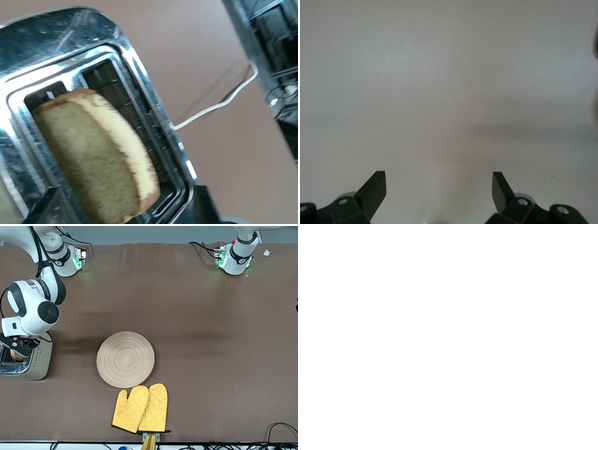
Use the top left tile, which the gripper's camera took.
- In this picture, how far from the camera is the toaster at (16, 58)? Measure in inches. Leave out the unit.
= 8.2
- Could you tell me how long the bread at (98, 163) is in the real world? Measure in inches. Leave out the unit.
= 3.8
